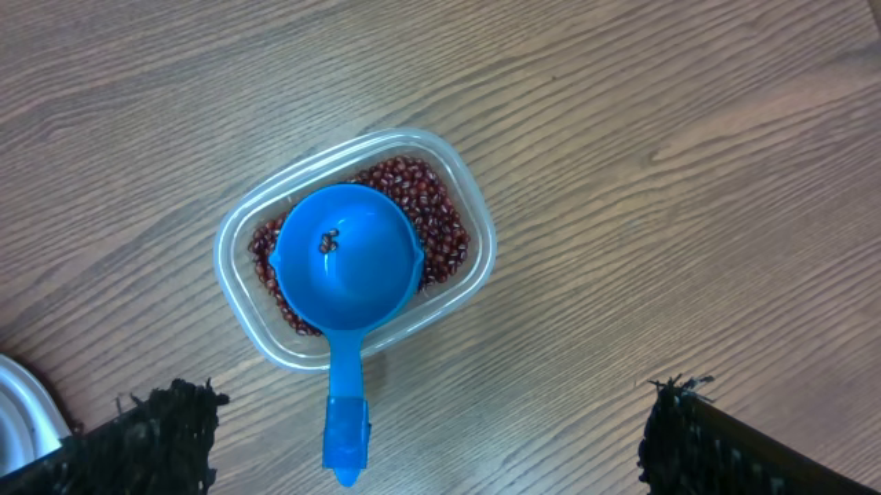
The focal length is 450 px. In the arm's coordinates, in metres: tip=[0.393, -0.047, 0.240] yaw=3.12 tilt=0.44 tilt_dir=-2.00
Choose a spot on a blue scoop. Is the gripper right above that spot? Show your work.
Blue scoop: pixel (347, 286)
Where the gripper would land: (384, 293)
Error right in the image ≈ -0.023 m
Error up in the image ≈ 0.004 m
Image right, in the arm's axes = (cos(yaw), sin(yaw)) = (cos(3.12), sin(3.12)) = (-1.000, 0.022)
Image up, in the arm's axes = (-sin(yaw), cos(yaw)) = (-0.022, -1.000)
Move = error right * image right + error up * image up = -0.023 * (-1.000, 0.022) + 0.004 * (-0.022, -1.000) = (0.023, -0.005) m
Goal = tip + move = (0.393, -0.047) + (0.023, -0.005) = (0.416, -0.052) m
Distance to move = sqrt(0.023^2 + (-0.005)^2) = 0.024 m
Lined up (within 0.02 m)? 0.024 >= 0.02, so no
